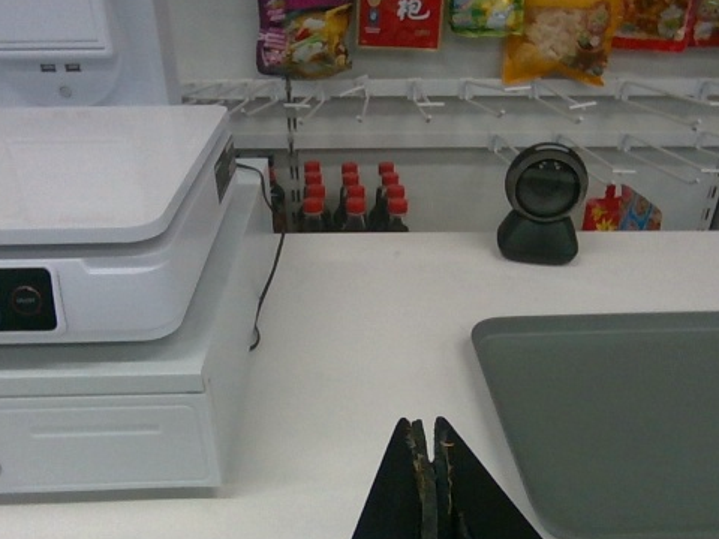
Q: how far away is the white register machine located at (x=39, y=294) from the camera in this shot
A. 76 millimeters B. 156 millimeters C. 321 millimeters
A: C
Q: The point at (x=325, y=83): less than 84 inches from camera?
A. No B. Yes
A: B
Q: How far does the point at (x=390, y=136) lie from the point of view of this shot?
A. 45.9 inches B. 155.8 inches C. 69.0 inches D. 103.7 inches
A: A
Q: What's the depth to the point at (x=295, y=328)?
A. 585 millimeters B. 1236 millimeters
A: A
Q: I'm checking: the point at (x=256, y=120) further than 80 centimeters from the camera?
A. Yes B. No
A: A
